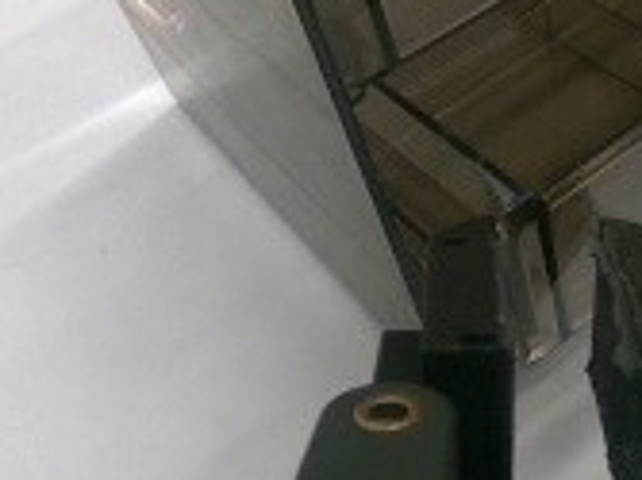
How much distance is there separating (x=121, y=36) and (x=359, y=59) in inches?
8.05

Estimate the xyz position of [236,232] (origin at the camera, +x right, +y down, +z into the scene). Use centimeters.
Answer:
(-1.9, -0.1, 20.7)

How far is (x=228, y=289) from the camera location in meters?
0.195

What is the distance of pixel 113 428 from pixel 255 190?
0.067 m

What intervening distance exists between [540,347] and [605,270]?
5.3cm

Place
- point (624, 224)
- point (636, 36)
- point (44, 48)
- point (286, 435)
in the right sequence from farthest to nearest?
point (44, 48) > point (636, 36) > point (286, 435) > point (624, 224)

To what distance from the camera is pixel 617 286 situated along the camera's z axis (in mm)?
94

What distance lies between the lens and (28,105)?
0.270m

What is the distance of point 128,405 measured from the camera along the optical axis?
0.182 m

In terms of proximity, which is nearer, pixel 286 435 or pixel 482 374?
pixel 482 374

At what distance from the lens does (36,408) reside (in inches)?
7.45

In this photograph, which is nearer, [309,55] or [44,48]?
[309,55]

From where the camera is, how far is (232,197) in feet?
0.708

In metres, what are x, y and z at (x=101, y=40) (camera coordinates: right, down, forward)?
(-0.065, -0.061, 0.283)

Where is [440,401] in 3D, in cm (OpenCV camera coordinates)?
(1.1, 1.5, 7.6)

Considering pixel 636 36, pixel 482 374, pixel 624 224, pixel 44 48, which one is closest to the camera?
pixel 482 374

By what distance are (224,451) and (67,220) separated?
0.088 m

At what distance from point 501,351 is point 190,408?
10.8 centimetres

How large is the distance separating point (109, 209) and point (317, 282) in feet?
0.216

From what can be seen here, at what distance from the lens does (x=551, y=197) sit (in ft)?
0.348

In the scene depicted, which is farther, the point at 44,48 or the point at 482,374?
the point at 44,48

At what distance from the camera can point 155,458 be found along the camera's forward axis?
17.1 centimetres

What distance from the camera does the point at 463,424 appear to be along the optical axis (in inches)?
3.19
